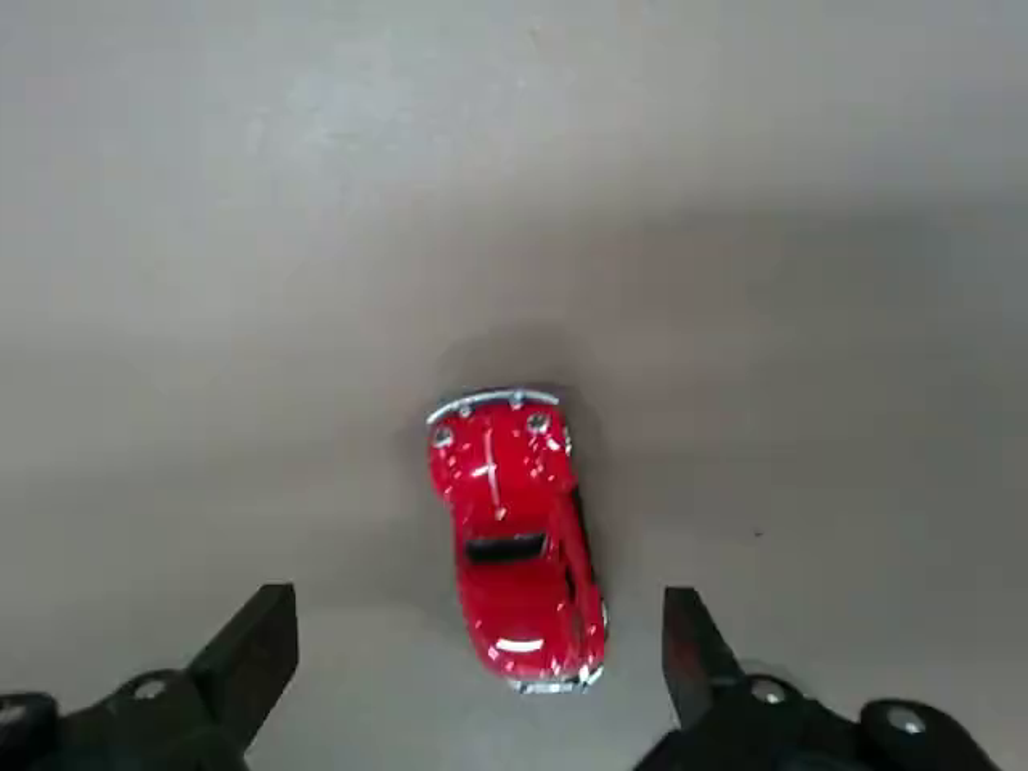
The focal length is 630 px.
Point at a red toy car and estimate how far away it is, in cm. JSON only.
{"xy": [498, 442], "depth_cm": 19.2}
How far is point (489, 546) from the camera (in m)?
0.19
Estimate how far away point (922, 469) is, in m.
0.20
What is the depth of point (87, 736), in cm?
9.4
